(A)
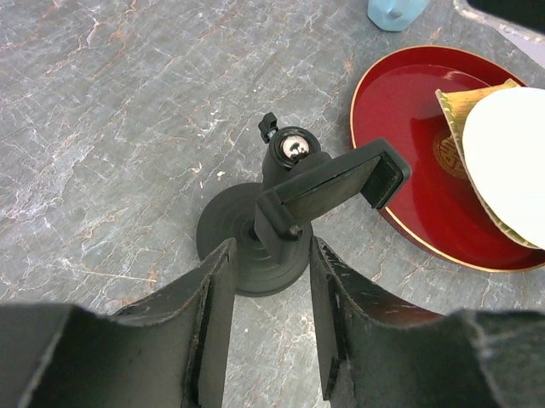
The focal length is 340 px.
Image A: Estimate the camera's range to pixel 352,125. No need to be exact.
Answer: Approximately 0.36 meters.
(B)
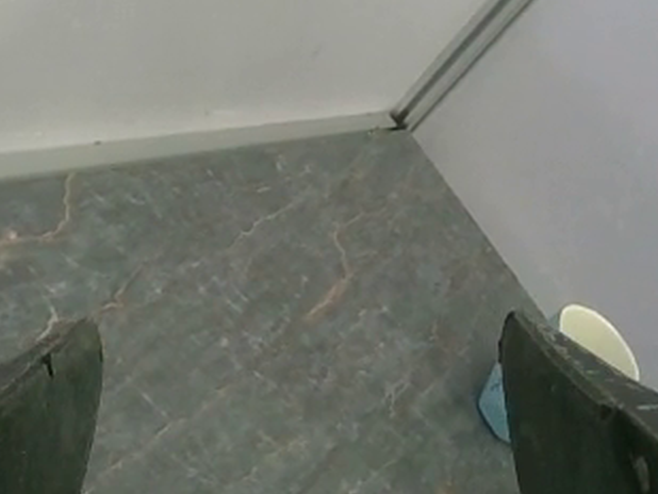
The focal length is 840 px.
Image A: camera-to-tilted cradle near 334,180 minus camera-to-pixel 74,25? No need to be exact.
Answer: Approximately -0.23 meters.
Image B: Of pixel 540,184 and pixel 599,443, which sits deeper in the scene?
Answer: Pixel 540,184.
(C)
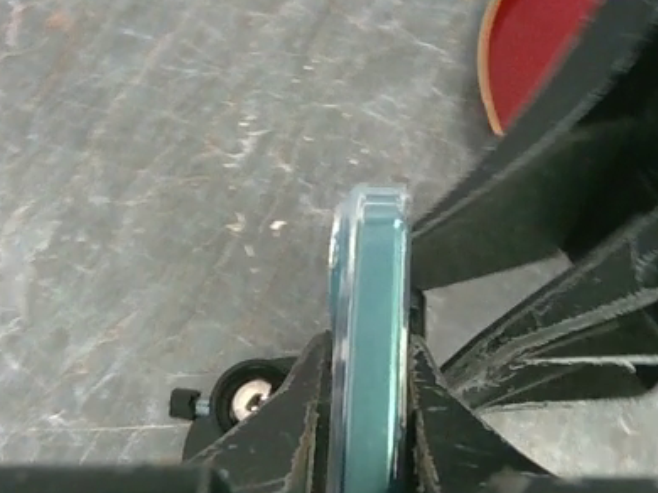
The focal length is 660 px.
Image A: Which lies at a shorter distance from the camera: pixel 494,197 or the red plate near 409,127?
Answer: Pixel 494,197.
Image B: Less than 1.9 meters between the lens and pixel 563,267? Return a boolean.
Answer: True
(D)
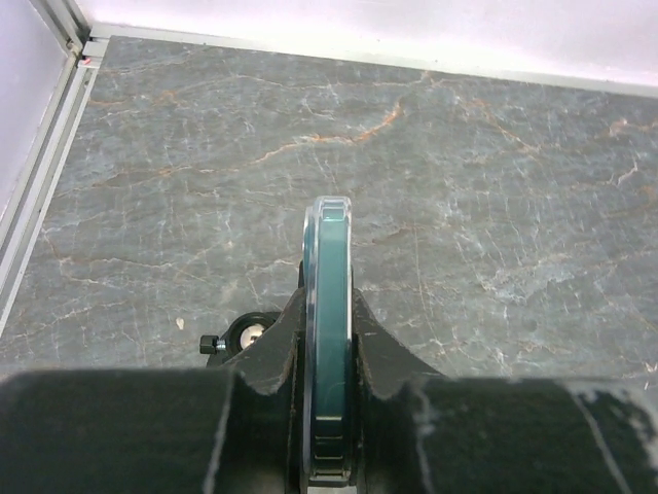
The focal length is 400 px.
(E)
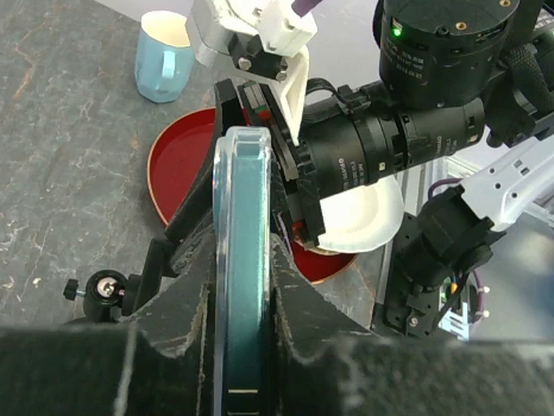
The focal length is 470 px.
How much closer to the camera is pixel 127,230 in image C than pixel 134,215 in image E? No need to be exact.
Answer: 0.14 meters.
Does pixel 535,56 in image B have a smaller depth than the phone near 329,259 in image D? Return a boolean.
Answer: False
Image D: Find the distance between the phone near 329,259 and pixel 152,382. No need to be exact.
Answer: Approximately 0.07 meters.
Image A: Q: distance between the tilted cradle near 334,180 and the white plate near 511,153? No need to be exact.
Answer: Approximately 0.33 meters.
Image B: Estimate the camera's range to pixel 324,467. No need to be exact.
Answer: Approximately 0.58 meters.
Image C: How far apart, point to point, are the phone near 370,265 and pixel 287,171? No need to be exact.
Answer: Approximately 0.32 meters.
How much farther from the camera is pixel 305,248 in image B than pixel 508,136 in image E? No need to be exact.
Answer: 0.42 meters.
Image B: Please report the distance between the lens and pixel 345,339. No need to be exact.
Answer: Approximately 0.66 meters.
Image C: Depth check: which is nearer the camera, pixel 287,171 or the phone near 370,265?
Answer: The phone near 370,265.
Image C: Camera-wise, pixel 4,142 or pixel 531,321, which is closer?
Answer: Pixel 531,321.
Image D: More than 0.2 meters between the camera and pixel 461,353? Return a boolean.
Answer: True
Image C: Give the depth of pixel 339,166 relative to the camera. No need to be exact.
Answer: Approximately 0.42 meters.
